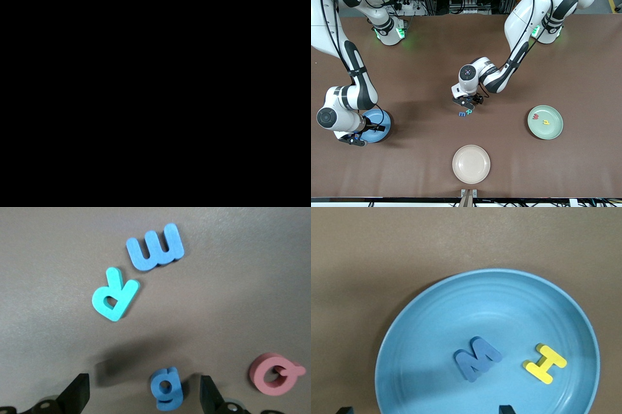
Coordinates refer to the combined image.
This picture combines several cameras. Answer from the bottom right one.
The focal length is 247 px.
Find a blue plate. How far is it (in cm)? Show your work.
Location: (381, 370)
Edges: (379, 407), (593, 330)
Size in the image = sqrt((593 - 379)^2 + (407 - 330)^2) = 227 px
True size ≈ 19.5 cm
Distance from the camera = focal length * true size / size in the image = 247 * 19.5 / 227 = 21.2 cm
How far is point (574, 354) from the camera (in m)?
0.228
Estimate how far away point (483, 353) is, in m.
0.223
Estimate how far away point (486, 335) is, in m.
0.227
